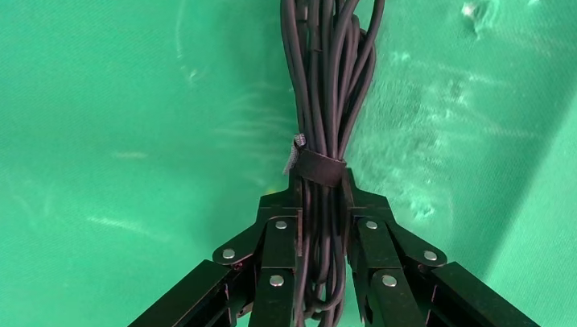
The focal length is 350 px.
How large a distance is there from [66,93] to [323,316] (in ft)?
0.576

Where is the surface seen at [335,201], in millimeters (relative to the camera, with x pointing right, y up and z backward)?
(20, -17, -151)

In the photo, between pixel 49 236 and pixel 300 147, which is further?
pixel 49 236

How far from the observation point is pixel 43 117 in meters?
0.196

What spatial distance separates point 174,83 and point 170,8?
36 millimetres

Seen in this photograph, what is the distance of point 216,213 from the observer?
191mm

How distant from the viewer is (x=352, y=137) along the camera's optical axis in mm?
174

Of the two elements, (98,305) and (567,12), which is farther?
(98,305)

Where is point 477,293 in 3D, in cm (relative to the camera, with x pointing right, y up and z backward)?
(5.0, -3.5, -9.0)

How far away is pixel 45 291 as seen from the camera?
21.5 cm

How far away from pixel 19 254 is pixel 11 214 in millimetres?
25

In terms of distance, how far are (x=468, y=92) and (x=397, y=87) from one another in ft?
0.110

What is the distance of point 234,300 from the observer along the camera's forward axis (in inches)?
4.12

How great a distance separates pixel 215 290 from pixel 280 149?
0.318 ft

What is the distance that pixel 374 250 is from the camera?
106mm

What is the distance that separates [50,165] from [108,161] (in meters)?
0.036

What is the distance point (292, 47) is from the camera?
5.57 inches

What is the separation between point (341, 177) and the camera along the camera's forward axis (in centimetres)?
14.9

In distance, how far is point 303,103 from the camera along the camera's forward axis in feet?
0.474

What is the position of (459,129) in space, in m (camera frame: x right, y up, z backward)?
(0.083, 0.017, -0.166)
